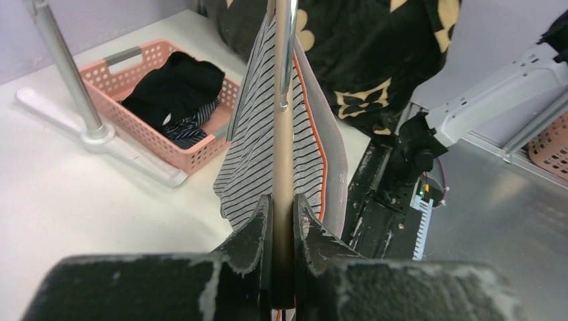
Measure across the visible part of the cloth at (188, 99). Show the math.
Physical size ~ 13.3 cm
Opposite edges: (150, 72), (210, 115)
Size in pixels = sqrt((210 - 150)**2 + (115 - 72)**2) = 74 px
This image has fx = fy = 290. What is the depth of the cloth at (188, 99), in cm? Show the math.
Distance = focal length * physical size / size in pixels = 290 * 13.3 / 74 = 52.1 cm
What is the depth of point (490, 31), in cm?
64.6
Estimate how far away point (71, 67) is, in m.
0.408
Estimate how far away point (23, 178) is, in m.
0.463
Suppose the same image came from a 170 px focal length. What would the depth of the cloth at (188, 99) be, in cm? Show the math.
Distance = focal length * physical size / size in pixels = 170 * 13.3 / 74 = 30.6 cm
